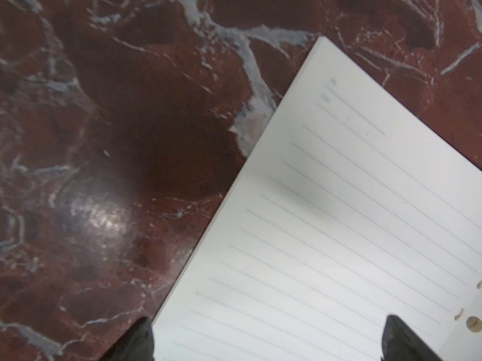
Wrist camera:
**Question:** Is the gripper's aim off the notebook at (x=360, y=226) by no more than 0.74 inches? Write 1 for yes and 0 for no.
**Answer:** 0

